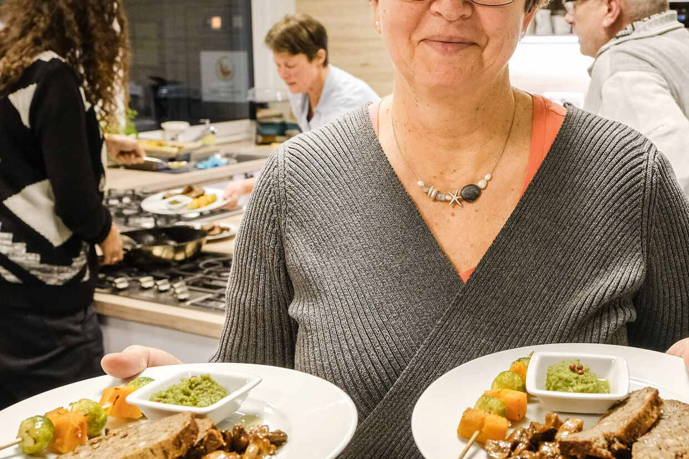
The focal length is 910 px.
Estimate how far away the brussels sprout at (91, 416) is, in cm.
99.8
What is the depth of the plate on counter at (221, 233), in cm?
288.9
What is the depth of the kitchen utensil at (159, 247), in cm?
262.7
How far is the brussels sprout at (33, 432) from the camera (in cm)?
89.6
